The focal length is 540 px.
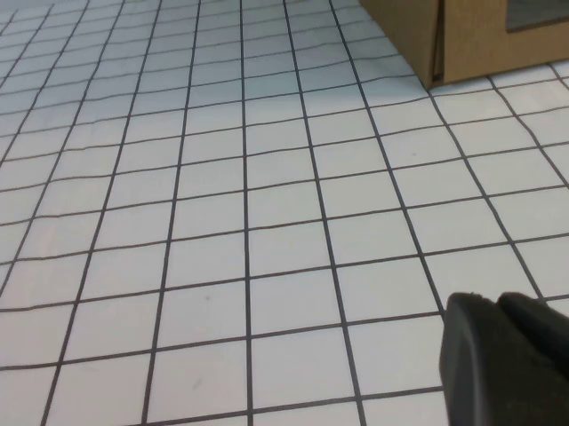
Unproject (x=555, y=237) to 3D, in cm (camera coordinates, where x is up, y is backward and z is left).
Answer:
(-0.9, -29.1, -14.8)

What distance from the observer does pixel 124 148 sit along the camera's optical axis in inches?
16.17

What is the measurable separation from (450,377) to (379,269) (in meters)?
0.179

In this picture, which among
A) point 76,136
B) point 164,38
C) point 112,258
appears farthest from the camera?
point 164,38

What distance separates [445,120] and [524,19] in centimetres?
9.8

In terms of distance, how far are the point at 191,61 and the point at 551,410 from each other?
482 millimetres

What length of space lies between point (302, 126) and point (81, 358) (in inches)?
8.84

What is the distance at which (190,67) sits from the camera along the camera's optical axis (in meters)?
0.498

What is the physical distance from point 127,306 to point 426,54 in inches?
11.07

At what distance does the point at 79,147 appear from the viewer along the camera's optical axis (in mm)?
419

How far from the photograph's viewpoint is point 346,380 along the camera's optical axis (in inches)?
9.58

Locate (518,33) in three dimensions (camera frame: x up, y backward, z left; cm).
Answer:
(13.6, -39.3, -17.3)

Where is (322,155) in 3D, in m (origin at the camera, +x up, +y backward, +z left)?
(0.045, -0.372, -0.030)

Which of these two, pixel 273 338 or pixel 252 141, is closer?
pixel 273 338

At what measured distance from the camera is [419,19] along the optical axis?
15.97 inches

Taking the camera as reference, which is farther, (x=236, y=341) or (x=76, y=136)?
(x=76, y=136)

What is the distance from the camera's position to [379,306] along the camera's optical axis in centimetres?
27.1

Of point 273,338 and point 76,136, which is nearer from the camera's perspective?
point 273,338

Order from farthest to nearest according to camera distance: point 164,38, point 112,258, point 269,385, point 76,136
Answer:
1. point 164,38
2. point 76,136
3. point 112,258
4. point 269,385

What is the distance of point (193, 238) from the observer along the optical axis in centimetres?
32.6

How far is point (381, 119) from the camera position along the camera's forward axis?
0.396 meters

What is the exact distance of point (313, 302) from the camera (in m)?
0.279

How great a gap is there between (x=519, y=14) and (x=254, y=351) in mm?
317
